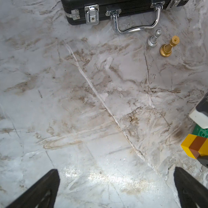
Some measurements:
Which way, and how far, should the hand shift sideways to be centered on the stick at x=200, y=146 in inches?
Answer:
Right 5.9 inches.
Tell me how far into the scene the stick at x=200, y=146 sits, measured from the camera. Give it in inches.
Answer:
8.2 inches.
